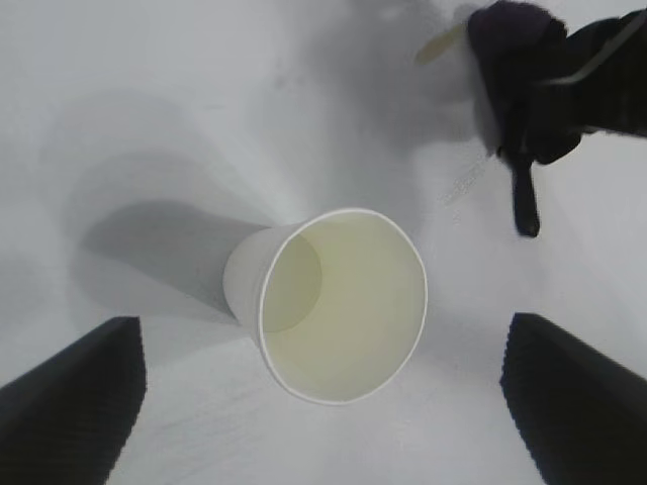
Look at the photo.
Question: Find the cup and give the pixel. Not visible? Then just say "missing".
Answer: (339, 304)

Question: How far away does the point at (328, 124) sit from the point where this was shot in inches?
Answer: 10.1 inches

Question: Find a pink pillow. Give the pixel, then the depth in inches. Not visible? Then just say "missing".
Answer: missing

